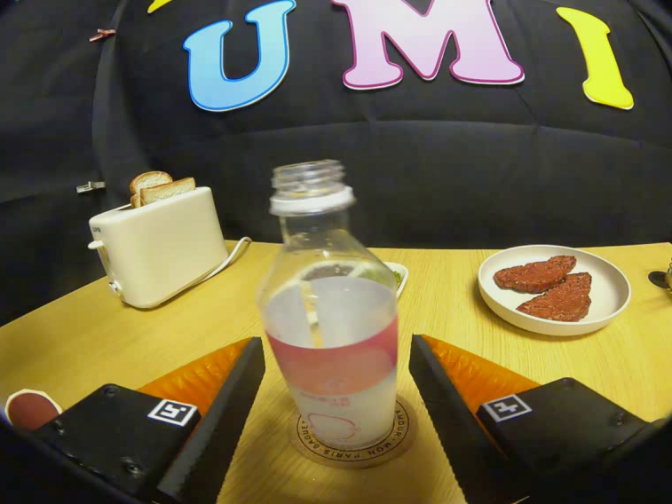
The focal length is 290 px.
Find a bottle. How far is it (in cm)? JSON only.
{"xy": [333, 319], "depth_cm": 9.8}
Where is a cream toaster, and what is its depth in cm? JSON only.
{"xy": [160, 244], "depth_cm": 37.0}
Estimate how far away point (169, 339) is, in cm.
27.3
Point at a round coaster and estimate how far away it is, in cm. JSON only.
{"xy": [402, 433], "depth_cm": 13.5}
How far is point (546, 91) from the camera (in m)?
0.38
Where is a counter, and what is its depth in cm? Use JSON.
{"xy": [120, 337], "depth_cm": 27.0}
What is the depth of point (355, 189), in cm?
54.3
